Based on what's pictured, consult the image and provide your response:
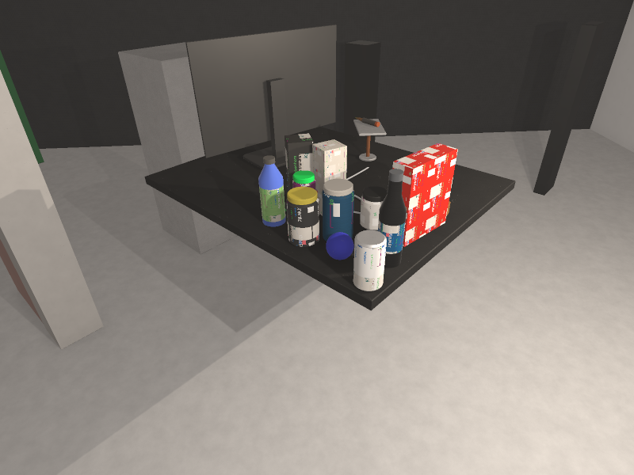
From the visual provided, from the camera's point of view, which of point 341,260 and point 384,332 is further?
point 384,332

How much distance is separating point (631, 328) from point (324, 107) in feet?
5.418

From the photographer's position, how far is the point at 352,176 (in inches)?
55.40

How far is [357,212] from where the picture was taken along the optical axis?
1202 millimetres

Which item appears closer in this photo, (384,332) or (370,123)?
(370,123)

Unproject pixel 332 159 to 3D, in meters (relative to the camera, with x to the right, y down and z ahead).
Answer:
(0.041, -0.205, 1.103)

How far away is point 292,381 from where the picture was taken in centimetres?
165.2

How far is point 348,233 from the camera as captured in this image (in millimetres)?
1057

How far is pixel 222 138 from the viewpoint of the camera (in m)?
1.394

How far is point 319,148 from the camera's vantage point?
1097 mm

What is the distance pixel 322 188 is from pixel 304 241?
0.181 m

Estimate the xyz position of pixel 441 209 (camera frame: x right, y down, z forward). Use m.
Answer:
(0.329, -0.074, 1.108)

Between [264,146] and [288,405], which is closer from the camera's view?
[288,405]

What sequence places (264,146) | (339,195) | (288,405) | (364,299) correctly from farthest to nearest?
(264,146) → (288,405) → (339,195) → (364,299)

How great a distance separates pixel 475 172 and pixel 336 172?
567 millimetres

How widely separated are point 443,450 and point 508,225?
64.04 inches

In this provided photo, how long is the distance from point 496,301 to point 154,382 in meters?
1.574

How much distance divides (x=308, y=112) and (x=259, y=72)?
26.3 cm

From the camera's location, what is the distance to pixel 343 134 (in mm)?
1767

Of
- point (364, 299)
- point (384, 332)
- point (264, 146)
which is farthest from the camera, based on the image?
point (384, 332)

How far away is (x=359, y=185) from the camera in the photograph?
1358 millimetres

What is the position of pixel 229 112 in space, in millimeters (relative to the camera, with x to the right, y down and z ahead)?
(-286, -407, 1372)

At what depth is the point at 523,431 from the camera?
146.1 centimetres
